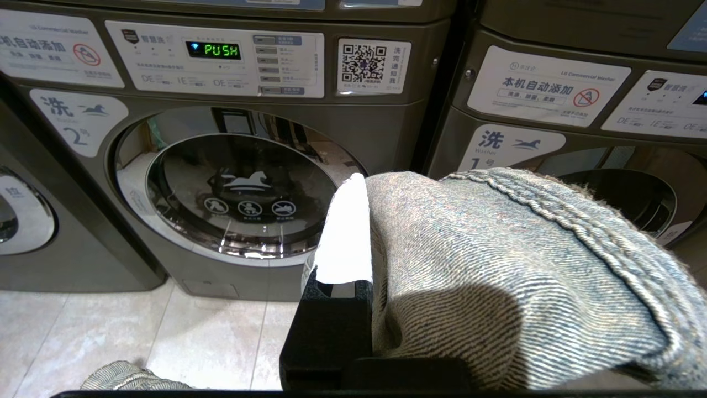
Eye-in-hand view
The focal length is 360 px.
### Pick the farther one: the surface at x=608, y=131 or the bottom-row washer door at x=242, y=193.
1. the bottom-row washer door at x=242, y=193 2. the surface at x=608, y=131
1

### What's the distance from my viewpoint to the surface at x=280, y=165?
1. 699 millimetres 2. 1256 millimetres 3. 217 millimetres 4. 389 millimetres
1

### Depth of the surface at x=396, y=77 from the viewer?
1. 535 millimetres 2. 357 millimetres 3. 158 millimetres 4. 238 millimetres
1

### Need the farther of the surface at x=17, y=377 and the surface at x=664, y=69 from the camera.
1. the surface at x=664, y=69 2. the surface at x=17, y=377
2

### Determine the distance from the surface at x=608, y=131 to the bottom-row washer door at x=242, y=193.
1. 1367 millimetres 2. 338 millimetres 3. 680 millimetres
3

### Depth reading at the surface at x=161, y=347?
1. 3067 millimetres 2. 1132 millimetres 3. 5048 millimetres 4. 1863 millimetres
2

